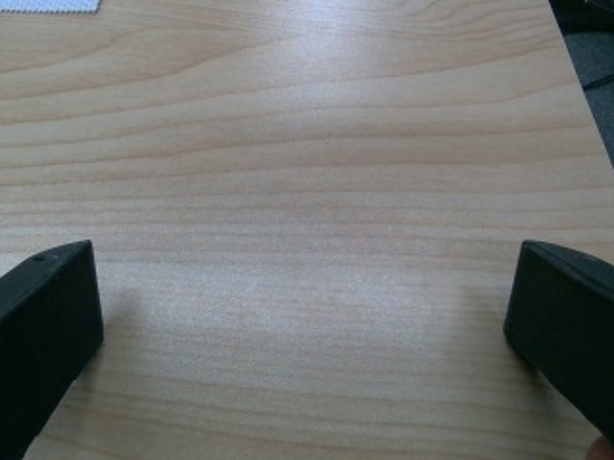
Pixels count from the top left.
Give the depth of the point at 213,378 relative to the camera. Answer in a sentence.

Seen from the camera, the point at 213,378 lies at a depth of 9.0 cm.

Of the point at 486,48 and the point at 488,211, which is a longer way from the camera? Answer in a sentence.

Between the point at 486,48 and the point at 488,211, the object deeper in the scene is the point at 486,48.

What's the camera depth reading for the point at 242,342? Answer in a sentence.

In camera coordinates, the point at 242,342 has a depth of 9.4 cm.

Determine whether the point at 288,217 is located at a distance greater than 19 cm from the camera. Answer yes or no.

No.

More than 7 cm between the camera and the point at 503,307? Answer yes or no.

Yes.

